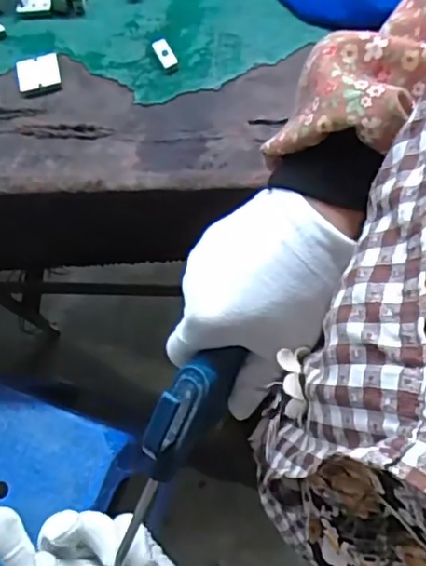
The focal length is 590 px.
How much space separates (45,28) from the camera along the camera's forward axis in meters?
0.67

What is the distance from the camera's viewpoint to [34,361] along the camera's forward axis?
128.5 centimetres

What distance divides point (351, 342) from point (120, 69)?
0.53 m

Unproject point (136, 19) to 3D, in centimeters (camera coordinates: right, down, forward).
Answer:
(-8.6, -29.8, 66.4)

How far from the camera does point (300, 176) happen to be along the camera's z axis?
0.940ft

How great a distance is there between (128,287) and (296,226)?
35.14 inches

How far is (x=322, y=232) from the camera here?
27.4 cm

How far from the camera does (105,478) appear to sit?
81.5 cm

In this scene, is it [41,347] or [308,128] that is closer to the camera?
[308,128]

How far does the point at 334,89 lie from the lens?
262mm

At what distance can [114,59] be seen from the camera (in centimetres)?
65.0

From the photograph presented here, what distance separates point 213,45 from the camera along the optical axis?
2.112 feet

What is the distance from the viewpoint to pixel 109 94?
25.09 inches

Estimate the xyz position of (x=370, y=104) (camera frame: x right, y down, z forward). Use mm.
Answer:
(68, -77, 255)

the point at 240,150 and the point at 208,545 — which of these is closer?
the point at 240,150

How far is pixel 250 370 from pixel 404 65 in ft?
0.55

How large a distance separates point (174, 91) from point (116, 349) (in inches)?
30.72

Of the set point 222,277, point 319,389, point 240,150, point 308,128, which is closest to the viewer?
point 319,389

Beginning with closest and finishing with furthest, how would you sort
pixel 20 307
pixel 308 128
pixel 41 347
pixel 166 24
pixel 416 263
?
pixel 416 263, pixel 308 128, pixel 166 24, pixel 20 307, pixel 41 347

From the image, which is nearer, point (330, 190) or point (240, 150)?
point (330, 190)

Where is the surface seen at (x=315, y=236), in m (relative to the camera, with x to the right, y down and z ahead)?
(0.048, -0.021, 0.274)

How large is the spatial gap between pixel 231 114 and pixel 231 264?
34.8 cm

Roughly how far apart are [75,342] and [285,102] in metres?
0.86
